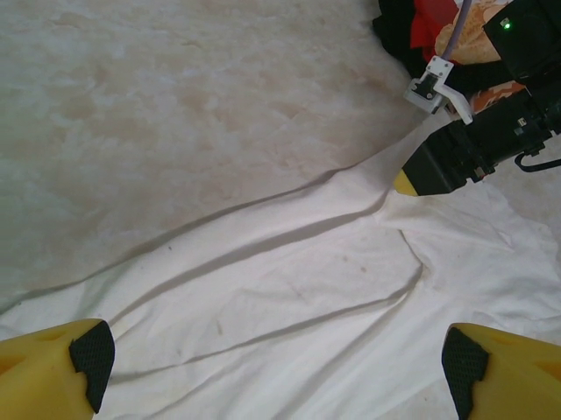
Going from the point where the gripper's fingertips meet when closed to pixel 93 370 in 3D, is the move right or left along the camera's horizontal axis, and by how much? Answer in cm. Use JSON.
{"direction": "left", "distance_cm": 4.7}

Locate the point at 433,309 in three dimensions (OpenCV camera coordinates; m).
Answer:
(0.183, 0.111, 0.395)

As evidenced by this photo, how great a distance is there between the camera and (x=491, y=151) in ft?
1.111

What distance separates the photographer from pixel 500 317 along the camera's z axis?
0.411 m

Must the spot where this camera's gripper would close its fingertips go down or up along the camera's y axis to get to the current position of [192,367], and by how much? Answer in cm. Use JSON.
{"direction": "down", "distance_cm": 10.7}

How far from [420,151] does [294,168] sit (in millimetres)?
146

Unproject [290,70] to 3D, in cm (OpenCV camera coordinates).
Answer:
(2.3, -20.7, 49.9)

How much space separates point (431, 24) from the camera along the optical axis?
486 millimetres

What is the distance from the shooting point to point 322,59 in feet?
1.723

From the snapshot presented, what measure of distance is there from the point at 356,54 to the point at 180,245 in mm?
414

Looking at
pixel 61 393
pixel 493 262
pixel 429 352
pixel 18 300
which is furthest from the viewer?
pixel 493 262

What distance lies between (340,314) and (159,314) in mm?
185

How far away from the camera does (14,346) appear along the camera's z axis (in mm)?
74

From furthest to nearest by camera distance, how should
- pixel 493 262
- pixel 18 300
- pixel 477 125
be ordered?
pixel 493 262, pixel 477 125, pixel 18 300

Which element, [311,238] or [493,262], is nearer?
[311,238]

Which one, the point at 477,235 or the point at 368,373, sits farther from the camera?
the point at 477,235

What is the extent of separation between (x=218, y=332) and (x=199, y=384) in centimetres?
4.7

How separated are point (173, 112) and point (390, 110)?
313 millimetres

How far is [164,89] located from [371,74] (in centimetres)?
31.4

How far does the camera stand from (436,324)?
0.388m

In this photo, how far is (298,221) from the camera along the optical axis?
0.399 meters

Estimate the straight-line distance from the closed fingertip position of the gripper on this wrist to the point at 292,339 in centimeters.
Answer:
26.8

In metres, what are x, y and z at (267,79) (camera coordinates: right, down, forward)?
(-0.010, -0.187, 0.482)

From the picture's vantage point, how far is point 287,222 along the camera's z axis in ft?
1.299

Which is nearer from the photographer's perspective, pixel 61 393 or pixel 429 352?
pixel 61 393

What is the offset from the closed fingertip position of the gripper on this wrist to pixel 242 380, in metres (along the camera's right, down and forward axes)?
(-0.031, 0.121, 0.225)

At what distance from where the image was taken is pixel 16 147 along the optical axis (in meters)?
0.360
